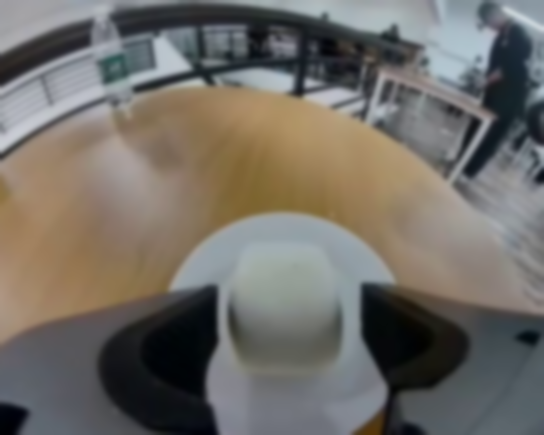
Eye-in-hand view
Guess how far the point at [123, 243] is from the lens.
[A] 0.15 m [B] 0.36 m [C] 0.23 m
A
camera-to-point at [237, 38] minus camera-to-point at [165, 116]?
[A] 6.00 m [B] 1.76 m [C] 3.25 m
C
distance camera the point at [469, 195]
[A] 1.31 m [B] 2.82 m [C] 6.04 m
A
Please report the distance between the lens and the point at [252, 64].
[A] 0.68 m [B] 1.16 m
A
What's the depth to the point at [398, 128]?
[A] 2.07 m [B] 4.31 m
A
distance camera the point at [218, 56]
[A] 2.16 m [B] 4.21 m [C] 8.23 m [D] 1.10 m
B
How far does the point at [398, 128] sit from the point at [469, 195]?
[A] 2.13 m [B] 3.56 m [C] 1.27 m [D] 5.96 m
C
